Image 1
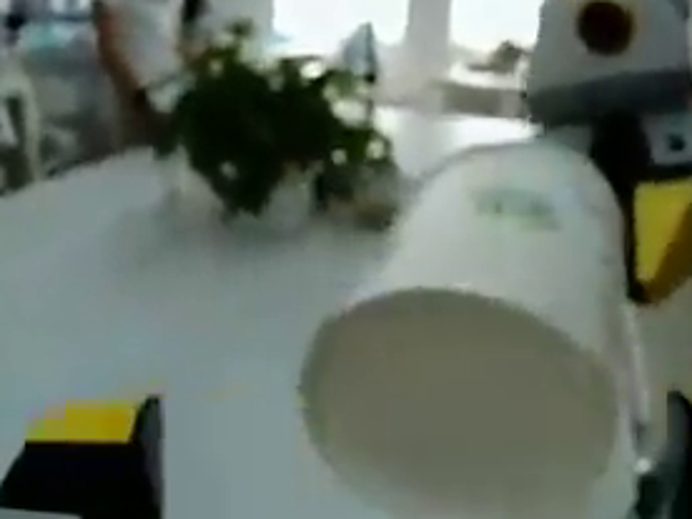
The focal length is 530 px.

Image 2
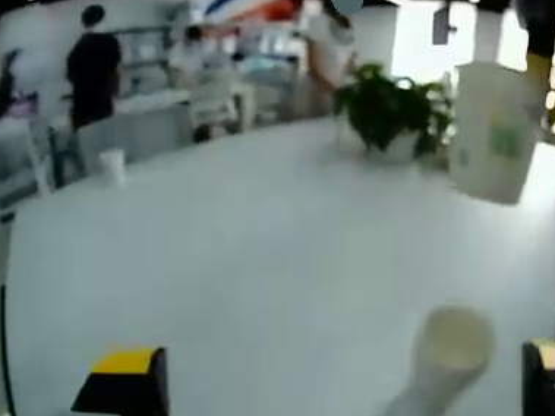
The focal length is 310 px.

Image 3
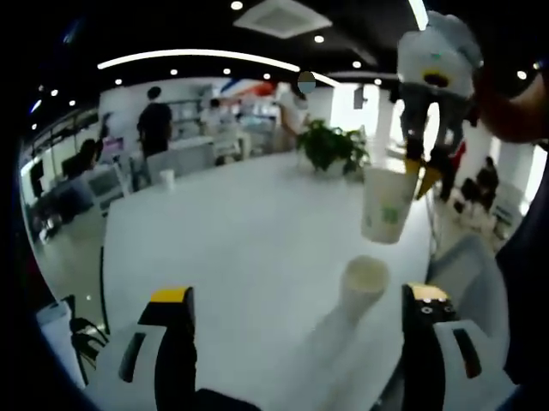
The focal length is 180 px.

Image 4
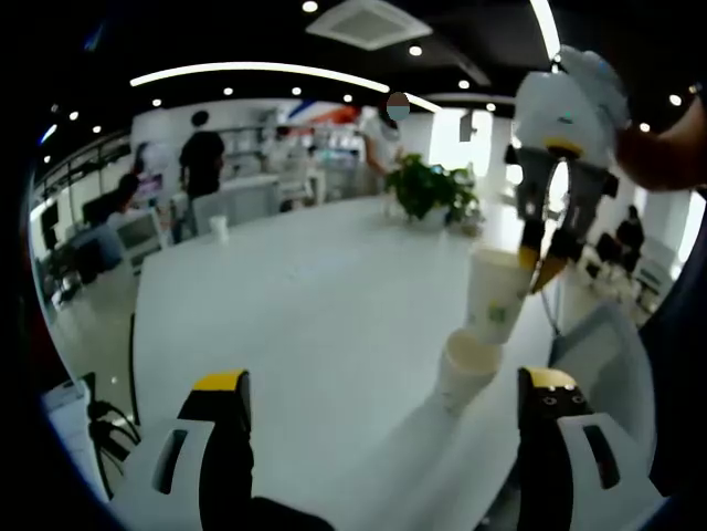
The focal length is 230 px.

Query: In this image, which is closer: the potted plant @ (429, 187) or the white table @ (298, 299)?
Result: white table
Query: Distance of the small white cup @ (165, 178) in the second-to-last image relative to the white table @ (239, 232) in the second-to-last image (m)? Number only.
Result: 0.571
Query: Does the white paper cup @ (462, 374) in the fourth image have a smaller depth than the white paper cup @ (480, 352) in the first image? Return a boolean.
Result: False
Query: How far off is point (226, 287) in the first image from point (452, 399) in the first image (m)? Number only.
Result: 0.668
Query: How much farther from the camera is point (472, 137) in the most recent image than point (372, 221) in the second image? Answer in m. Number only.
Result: 1.148
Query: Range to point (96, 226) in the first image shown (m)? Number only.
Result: 0.888
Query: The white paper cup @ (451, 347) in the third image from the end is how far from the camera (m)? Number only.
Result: 0.207
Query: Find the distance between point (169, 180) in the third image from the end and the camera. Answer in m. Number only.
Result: 0.833
